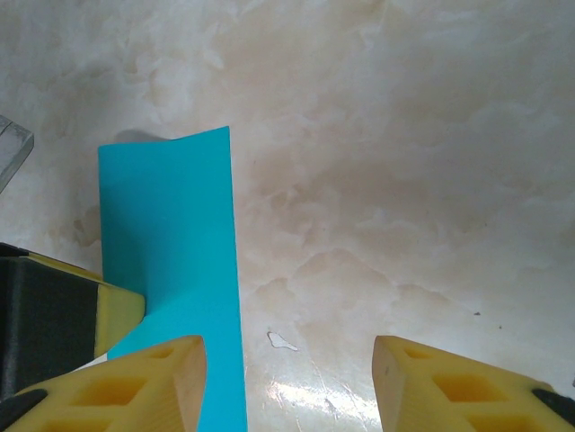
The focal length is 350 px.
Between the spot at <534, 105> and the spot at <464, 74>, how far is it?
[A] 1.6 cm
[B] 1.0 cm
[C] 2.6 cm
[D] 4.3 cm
C
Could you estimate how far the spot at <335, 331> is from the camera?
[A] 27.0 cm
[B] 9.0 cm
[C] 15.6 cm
C
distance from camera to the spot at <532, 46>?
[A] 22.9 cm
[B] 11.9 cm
B
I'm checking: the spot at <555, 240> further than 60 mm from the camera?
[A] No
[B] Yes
B
